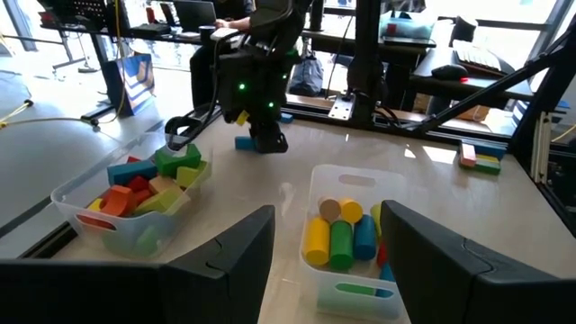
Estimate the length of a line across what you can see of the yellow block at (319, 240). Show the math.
Actual size ≈ 3.0 cm
Edge pixels: (305, 240), (329, 241)
Apparent size = √((329 - 305)² + (241 - 240)²) = 24 px
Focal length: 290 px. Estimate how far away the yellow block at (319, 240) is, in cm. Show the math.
Depth = focal length × actual size / apparent size = 290 × 3.0 / 24 = 36.2 cm
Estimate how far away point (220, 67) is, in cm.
43.2
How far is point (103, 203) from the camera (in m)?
0.406
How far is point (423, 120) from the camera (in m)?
0.704
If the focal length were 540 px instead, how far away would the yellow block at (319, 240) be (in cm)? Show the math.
Depth = focal length × actual size / apparent size = 540 × 3.0 / 24 = 67.5 cm
